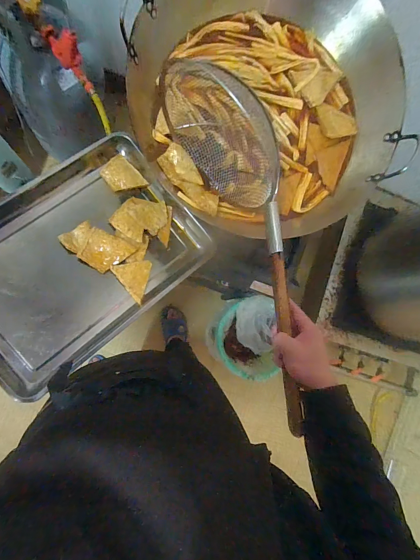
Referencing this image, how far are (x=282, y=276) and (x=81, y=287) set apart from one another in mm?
445

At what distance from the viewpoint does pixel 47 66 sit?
783 millimetres

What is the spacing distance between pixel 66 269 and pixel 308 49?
28.38 inches

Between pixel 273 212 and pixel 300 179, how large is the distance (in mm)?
251

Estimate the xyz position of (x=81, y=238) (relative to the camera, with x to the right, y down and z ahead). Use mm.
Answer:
(-293, -91, 648)

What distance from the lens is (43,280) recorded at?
0.62 m

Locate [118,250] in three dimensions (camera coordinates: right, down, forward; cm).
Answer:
(-21.3, -6.2, 66.3)

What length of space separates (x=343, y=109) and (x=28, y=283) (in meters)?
0.80

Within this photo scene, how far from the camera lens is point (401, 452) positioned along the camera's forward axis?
1.22 metres

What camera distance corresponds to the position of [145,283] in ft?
2.26

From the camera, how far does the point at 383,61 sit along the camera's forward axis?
700 millimetres

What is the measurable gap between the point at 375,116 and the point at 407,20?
29.9 cm

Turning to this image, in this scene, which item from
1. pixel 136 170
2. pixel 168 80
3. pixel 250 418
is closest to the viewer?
pixel 168 80

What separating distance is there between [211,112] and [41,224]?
441mm

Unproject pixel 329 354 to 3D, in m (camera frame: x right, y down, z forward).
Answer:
(0.437, 0.286, 1.111)

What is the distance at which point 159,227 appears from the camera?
723mm

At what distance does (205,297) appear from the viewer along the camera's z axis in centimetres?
128.6

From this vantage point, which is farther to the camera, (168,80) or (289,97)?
(289,97)

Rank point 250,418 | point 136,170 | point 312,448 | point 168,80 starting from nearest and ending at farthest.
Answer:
point 312,448 < point 168,80 < point 136,170 < point 250,418

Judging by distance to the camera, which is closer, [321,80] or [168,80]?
[168,80]

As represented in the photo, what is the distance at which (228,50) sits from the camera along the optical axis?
0.68m

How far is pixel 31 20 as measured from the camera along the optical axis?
28.50 inches

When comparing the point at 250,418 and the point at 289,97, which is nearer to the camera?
the point at 289,97
